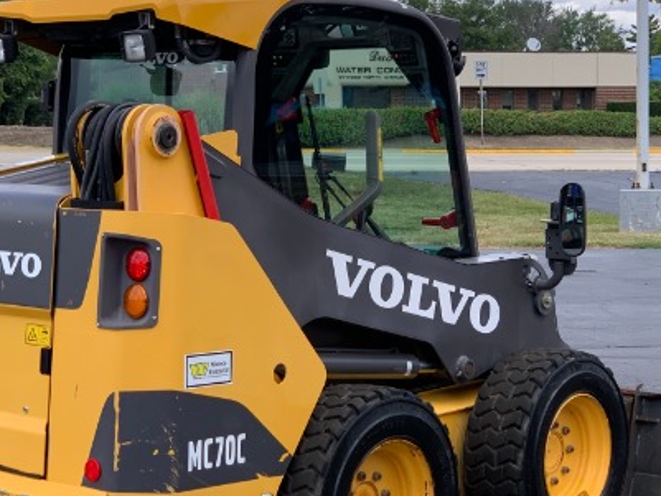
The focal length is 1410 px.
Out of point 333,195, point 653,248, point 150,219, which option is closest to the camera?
point 150,219

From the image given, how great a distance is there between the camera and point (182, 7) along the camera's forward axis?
15.6 feet

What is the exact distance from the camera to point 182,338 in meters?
4.42

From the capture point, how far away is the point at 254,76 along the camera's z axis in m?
5.00

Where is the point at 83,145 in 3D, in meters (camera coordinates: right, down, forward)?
(-0.82, -0.34, 4.67)

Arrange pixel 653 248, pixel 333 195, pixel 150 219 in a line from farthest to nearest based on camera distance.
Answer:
pixel 653 248 → pixel 333 195 → pixel 150 219

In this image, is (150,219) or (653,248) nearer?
(150,219)

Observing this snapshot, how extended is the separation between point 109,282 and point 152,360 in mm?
278

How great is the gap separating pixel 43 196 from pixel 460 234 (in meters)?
1.96

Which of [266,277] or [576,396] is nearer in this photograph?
[266,277]

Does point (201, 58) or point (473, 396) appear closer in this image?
point (201, 58)

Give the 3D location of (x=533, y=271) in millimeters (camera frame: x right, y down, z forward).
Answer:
(885, 101, 6172)

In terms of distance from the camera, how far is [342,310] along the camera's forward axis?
5171 mm

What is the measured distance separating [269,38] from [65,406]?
5.00 ft

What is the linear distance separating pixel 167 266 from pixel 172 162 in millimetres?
354

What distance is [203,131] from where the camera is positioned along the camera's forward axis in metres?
5.01

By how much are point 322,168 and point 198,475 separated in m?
1.43

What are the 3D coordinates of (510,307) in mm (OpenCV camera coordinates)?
(765, 253, 6017)

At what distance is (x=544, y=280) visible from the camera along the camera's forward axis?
6173 millimetres

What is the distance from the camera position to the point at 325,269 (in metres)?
5.10

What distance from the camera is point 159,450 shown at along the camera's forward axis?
4426mm

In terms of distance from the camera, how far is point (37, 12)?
17.5 feet

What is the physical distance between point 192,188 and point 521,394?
182 centimetres
